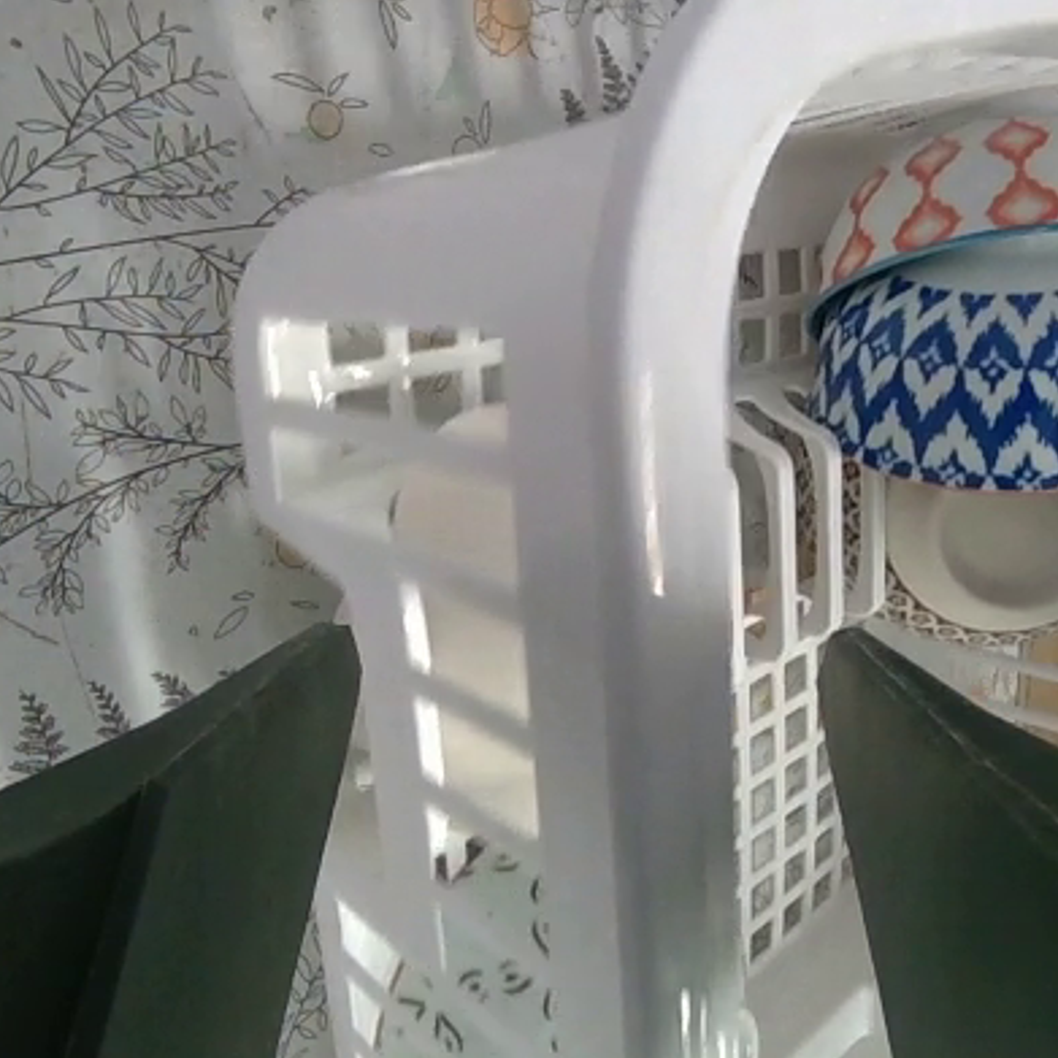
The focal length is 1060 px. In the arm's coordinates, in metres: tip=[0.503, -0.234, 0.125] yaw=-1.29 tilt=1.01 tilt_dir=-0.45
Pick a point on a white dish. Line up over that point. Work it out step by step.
White dish: pixel (1002, 564)
Where the gripper would land: (210, 518)
Gap right in the image ≈ 0.173 m
Gap up in the image ≈ -0.026 m
Image right, in the arm's axes = (cos(yaw), sin(yaw)) = (cos(-1.29), sin(-1.29)) = (0.277, -0.961)
Image up, in the arm's axes = (-sin(yaw), cos(yaw)) = (0.961, 0.277)
Move = gap right * image right + gap up * image up = 0.173 * (0.277, -0.961) + (-0.026) * (0.961, 0.277) = (0.023, -0.173) m
Target = tip + move = (0.503, -0.234) + (0.023, -0.173) = (0.526, -0.407) m
Length of the move = sqrt(0.023^2 + (-0.173)^2) = 0.175 m
Lined up already (within 0.02 m)? 0.175 >= 0.02, so no
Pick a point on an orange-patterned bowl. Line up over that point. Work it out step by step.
Orange-patterned bowl: pixel (991, 166)
Where the gripper would land: (210, 518)
Gap right in the image ≈ 0.142 m
Gap up in the image ≈ 0.075 m
Image right, in the arm's axes = (cos(yaw), sin(yaw)) = (cos(-1.29), sin(-1.29)) = (0.277, -0.961)
Image up, in the arm's axes = (-sin(yaw), cos(yaw)) = (0.961, 0.277)
Move = gap right * image right + gap up * image up = 0.142 * (0.277, -0.961) + 0.075 * (0.961, 0.277) = (0.111, -0.116) m
Target = tip + move = (0.503, -0.234) + (0.111, -0.116) = (0.614, -0.350) m
Length of the move = sqrt(0.111^2 + (-0.116)^2) = 0.161 m
Lined up already (within 0.02 m)? 0.161 >= 0.02, so no
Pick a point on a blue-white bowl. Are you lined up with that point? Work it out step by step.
Blue-white bowl: pixel (972, 366)
Where the gripper would land: (210, 518)
Gap right in the image ≈ 0.139 m
Gap up in the image ≈ 0.030 m
Image right, in the arm's axes = (cos(yaw), sin(yaw)) = (cos(-1.29), sin(-1.29)) = (0.277, -0.961)
Image up, in the arm's axes = (-sin(yaw), cos(yaw)) = (0.961, 0.277)
Move = gap right * image right + gap up * image up = 0.139 * (0.277, -0.961) + 0.030 * (0.961, 0.277) = (0.067, -0.125) m
Target = tip + move = (0.503, -0.234) + (0.067, -0.125) = (0.570, -0.359) m
Length of the move = sqrt(0.067^2 + (-0.125)^2) = 0.142 m
Lined up (within 0.02 m)? 0.142 >= 0.02, so no
